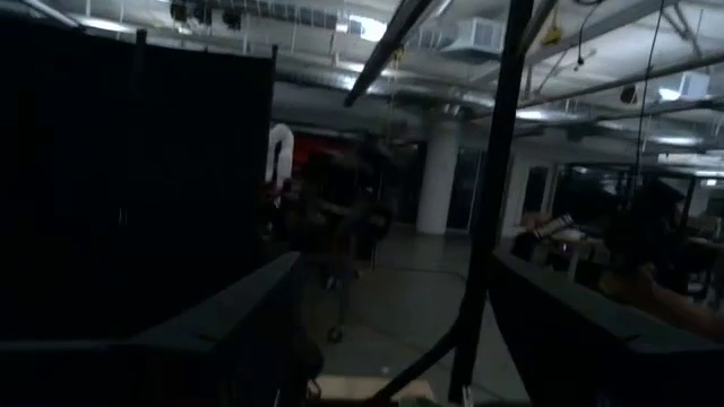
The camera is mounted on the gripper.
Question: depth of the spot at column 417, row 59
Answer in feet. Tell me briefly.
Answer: I'd say 15.2 ft.

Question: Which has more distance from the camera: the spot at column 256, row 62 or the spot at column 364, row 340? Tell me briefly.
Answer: Farther: the spot at column 364, row 340

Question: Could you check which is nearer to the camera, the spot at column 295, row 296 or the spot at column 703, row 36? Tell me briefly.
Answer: The nearer one is the spot at column 295, row 296.

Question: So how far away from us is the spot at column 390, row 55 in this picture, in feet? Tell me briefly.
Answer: The spot at column 390, row 55 sits about 11.4 ft away.

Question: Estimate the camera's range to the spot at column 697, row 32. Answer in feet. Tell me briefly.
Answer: Looks like 10.5 ft.

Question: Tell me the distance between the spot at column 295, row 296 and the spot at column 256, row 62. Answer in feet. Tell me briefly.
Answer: Just about 4.8 ft.

